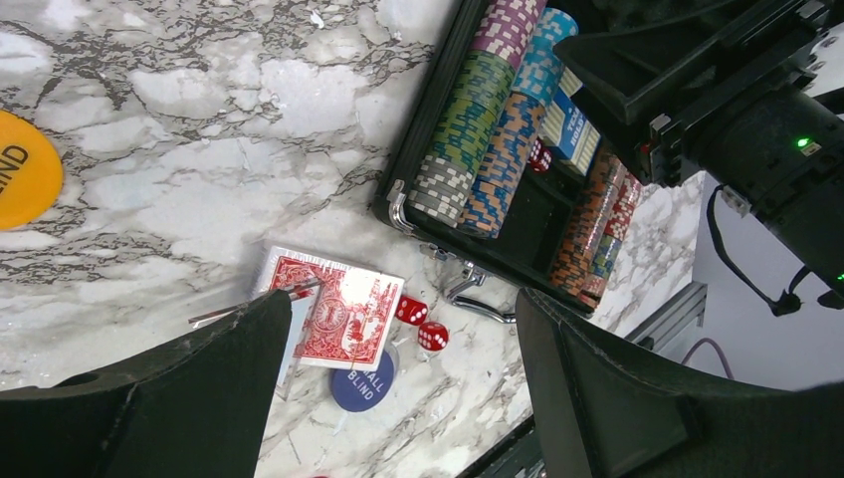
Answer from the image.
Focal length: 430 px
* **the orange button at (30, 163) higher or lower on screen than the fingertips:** higher
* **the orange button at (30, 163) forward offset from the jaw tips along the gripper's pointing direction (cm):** 5.6
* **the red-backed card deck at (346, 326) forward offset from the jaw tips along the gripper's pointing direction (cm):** 5.1
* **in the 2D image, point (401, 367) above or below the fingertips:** below
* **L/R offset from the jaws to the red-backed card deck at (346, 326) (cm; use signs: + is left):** 4.1
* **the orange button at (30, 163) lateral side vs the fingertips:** left
